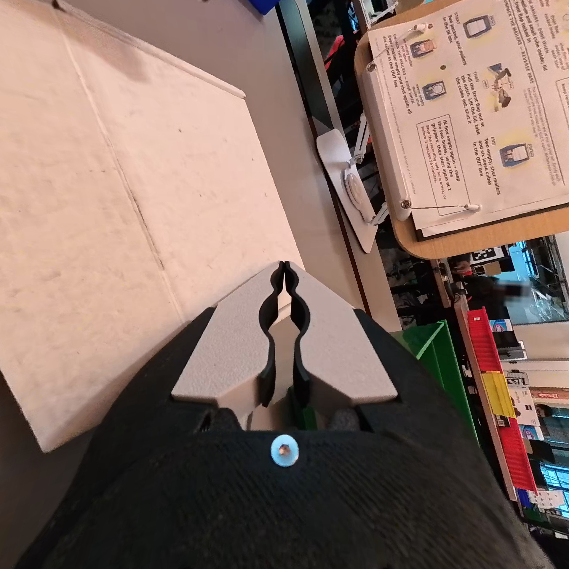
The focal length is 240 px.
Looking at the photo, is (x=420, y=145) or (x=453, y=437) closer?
(x=453, y=437)

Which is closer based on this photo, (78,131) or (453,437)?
(453,437)

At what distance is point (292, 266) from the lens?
0.124 metres

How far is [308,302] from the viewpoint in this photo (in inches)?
3.87

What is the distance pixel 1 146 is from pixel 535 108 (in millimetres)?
488

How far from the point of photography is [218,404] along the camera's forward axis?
63 mm

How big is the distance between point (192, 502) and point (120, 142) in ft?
0.411

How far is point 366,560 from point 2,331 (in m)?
0.106

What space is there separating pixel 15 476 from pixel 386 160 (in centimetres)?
40.4

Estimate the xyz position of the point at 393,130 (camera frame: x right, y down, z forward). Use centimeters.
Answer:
(14.7, -20.7, 32.0)

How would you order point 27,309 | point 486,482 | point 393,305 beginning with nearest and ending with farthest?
point 486,482
point 27,309
point 393,305

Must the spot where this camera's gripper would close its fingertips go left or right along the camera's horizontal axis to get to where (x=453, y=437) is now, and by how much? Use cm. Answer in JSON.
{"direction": "right", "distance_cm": 3.9}

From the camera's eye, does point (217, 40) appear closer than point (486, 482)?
No

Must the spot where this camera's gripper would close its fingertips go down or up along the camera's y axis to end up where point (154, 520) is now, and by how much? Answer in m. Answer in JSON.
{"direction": "down", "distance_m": 0.055}

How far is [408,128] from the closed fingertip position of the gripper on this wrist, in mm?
303

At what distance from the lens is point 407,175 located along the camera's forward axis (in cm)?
31.6

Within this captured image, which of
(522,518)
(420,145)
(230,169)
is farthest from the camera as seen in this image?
(522,518)

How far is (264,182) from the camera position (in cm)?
16.7

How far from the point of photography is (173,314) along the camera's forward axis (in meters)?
0.101

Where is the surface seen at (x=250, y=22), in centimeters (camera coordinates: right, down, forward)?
(-4.4, -34.0, 30.9)

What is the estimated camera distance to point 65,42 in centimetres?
9.2

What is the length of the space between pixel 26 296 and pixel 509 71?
506 mm

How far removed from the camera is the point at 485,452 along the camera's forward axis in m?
1.513

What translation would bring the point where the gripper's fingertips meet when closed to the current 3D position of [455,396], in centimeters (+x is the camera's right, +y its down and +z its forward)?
(25.6, 18.3, 20.4)

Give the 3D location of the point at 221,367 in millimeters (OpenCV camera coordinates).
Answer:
(-19, 25, 71)

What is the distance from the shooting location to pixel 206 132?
137 millimetres

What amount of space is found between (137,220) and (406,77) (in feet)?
1.327
